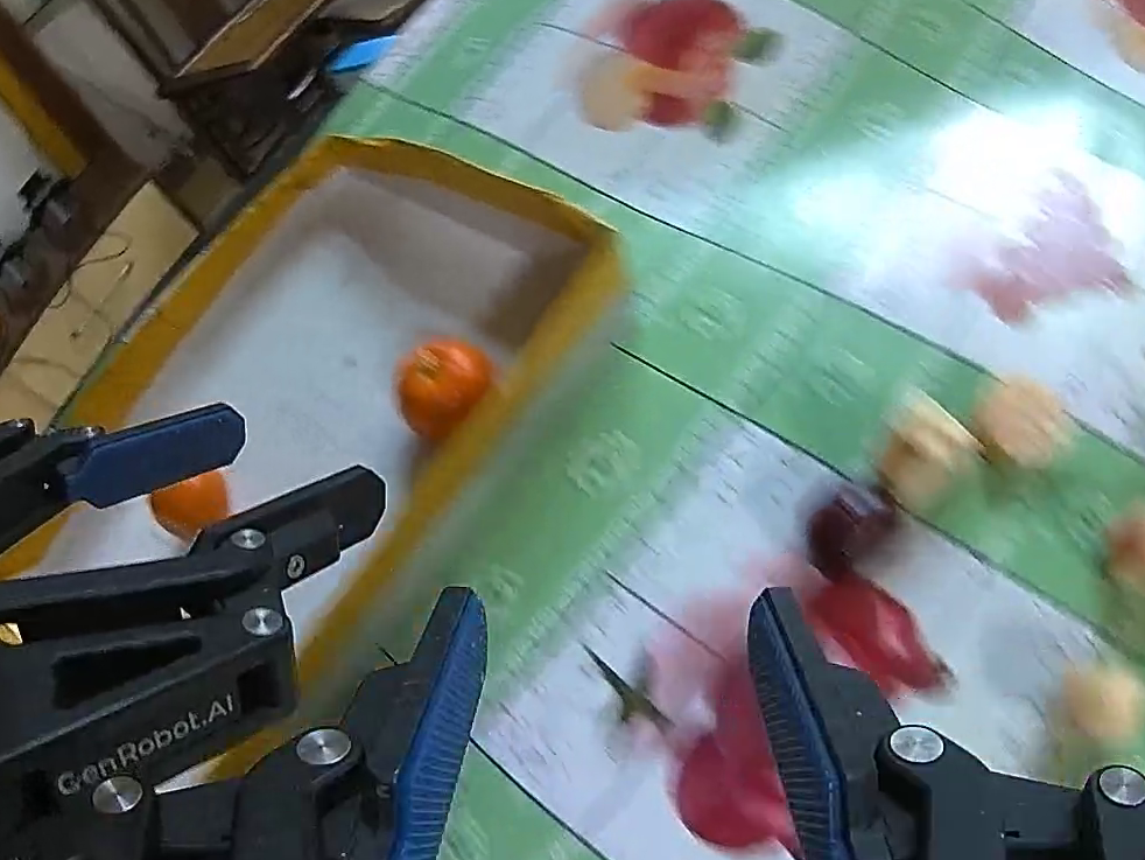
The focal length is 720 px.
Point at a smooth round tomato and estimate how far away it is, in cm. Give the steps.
Location: (447, 379)
Endpoints: (406, 422), (469, 344)
Apparent size = √((469 − 406)² + (422 − 344)²) = 100 px
Actual size ≈ 3.4 cm
Distance from the camera = focal length × actual size ÷ apparent size = 720 × 3.4 ÷ 100 = 24.5 cm
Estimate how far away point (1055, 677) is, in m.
0.169
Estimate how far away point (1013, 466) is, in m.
0.194
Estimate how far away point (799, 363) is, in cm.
23.9
